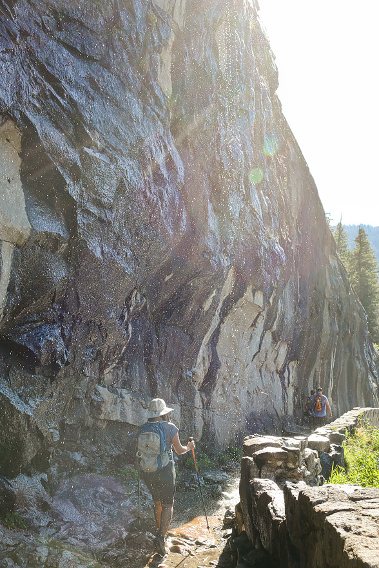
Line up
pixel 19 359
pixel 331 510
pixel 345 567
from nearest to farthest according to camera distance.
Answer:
pixel 345 567 < pixel 331 510 < pixel 19 359

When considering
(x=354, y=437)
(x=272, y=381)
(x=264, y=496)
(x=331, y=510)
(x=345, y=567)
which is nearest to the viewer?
(x=345, y=567)

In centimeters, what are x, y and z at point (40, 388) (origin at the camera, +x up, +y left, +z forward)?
(-174, 249, 739)

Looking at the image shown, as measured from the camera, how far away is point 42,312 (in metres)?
7.44

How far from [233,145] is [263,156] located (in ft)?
11.9

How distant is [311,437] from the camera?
8.04 meters

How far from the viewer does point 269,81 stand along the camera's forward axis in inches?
757

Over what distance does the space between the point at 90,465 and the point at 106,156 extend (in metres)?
5.62

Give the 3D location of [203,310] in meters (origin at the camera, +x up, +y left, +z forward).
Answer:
(-0.71, -0.37, 12.07)

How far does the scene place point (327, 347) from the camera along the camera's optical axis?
73.8 ft

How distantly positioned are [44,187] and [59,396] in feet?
11.7

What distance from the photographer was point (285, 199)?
62.0ft

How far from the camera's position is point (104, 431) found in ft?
29.0

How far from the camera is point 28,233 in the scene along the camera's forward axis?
6.87 meters

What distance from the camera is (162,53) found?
34.3 ft

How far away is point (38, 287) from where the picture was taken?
722cm

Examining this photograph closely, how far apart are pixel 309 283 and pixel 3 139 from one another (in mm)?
16418

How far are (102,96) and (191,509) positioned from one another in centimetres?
747

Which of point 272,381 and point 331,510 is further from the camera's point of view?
point 272,381

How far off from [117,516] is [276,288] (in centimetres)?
1086

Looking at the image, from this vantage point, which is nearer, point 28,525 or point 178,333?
point 28,525

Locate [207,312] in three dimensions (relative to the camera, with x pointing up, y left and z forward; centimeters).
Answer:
(-78, -50, 1229)

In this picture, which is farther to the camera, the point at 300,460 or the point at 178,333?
the point at 178,333
